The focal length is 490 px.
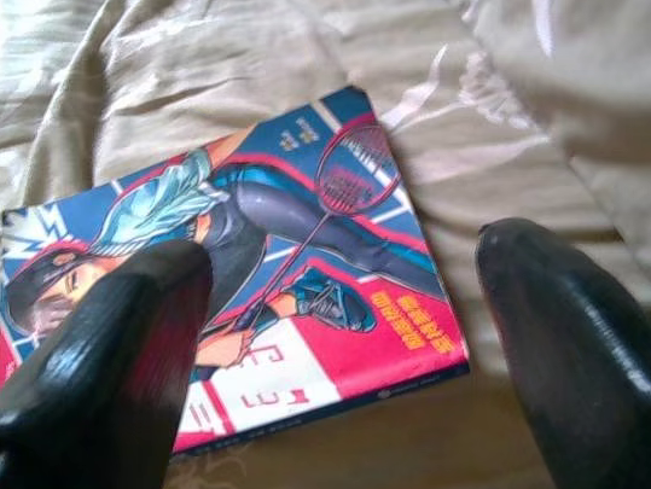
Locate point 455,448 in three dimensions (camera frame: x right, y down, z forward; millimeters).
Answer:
(52, 82, 193)

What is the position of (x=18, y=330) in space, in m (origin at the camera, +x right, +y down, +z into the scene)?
(-0.147, 0.041, 0.234)

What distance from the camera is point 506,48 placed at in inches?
8.93

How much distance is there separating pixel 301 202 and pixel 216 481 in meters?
0.128

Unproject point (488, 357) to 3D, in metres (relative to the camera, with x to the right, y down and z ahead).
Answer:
(0.065, 0.046, 0.191)

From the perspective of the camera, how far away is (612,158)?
18.6 cm

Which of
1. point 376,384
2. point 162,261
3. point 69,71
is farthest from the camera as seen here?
point 69,71

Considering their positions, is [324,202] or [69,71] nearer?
[324,202]

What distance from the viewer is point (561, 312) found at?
6.9 centimetres

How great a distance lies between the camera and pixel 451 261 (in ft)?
0.691

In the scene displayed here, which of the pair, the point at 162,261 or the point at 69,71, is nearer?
the point at 162,261

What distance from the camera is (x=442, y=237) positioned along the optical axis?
216 mm

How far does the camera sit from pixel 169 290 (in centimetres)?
7.5

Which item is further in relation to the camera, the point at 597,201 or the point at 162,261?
the point at 597,201

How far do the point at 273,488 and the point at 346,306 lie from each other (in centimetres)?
8.2

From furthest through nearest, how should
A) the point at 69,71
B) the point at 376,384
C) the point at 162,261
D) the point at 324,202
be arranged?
the point at 69,71, the point at 324,202, the point at 376,384, the point at 162,261

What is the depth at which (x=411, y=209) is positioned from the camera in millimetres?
216

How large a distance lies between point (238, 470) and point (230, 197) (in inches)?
4.93

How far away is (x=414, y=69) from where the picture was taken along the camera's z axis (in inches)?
10.29

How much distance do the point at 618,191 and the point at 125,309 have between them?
18.7cm

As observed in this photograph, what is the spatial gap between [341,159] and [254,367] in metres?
0.105

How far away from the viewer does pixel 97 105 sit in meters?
0.313

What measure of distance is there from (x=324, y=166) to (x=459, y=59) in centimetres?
9.6
